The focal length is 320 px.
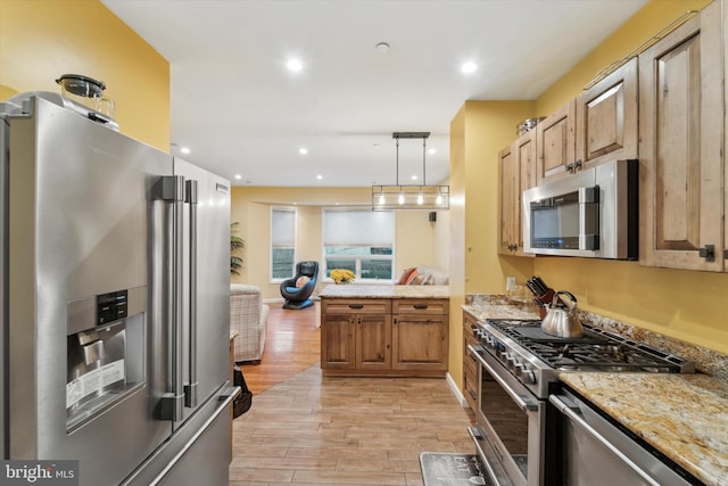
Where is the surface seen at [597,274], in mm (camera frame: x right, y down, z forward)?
(1579, 215, 2193)

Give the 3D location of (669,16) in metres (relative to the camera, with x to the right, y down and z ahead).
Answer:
(1.57, -1.16, 1.67)

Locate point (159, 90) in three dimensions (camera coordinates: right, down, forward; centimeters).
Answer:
(-142, -106, 226)

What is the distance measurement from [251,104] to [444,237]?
4.53 metres

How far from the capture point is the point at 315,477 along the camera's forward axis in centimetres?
210

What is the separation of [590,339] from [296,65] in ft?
8.60

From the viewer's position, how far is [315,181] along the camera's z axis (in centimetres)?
688

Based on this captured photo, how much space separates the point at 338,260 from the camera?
8.30 m

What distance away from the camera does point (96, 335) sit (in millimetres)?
924

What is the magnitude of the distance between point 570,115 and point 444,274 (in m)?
3.63

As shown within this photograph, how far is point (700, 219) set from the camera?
1.16m

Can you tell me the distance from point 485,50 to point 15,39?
2.45 metres

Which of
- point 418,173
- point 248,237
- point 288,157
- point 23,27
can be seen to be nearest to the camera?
point 23,27

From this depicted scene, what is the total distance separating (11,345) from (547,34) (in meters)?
2.79

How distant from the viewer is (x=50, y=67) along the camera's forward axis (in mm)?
1491

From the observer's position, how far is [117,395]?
963 mm

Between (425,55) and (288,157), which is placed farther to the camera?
(288,157)

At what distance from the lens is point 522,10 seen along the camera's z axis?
181 centimetres

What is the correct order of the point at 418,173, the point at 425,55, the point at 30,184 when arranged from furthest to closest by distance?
1. the point at 418,173
2. the point at 425,55
3. the point at 30,184

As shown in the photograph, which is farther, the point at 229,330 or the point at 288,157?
the point at 288,157

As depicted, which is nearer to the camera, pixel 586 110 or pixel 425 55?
pixel 586 110

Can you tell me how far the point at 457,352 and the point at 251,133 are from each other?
337cm

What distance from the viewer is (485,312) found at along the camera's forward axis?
2.69 metres
